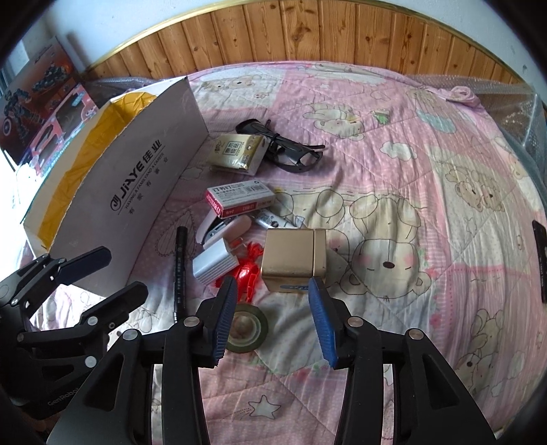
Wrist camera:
Query: how much behind the spot at (239,319) is the spot at (399,140)
A rough figure will do. Tell me briefly.
Result: Something like 10 centimeters.
Query: How far is the spot at (239,319) to the spot at (217,390)? A rough figure will do. Tell me briefly.
Result: Looks like 8 centimeters.
Query: From the camera's point of view, is the spot at (275,168) or the spot at (95,272) farther away? Tell me briefly.
Result: Farther: the spot at (275,168)
Query: Which is at a greater distance from the camera, the spot at (403,327) or the spot at (347,130)? Answer in a sentence.
Result: The spot at (347,130) is farther.
Query: camera to the spot at (217,390) distance pls
A rough figure will do. Tell me briefly.
Result: Maybe 15 centimeters.
Query: Any idea how far the spot at (403,327) is from the spot at (95,272)? A rough figure will do. Tell me briefly.
Result: ~33 centimeters
